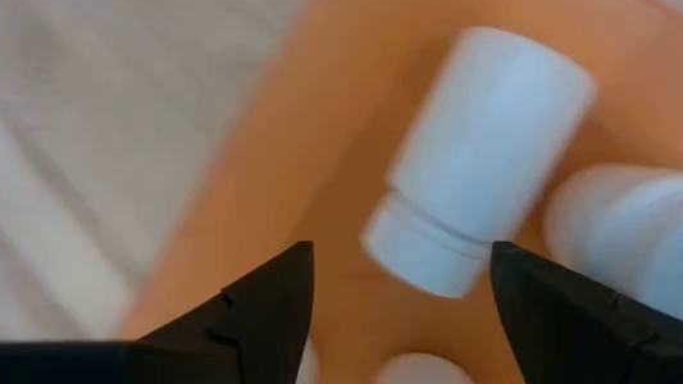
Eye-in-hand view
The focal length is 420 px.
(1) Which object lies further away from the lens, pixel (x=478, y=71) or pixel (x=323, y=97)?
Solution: pixel (x=323, y=97)
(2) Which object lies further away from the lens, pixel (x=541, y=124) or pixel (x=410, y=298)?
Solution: pixel (x=410, y=298)
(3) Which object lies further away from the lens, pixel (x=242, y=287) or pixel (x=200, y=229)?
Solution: pixel (x=200, y=229)
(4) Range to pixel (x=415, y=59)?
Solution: 14.9 cm
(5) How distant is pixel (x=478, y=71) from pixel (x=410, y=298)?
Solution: 8.9 cm
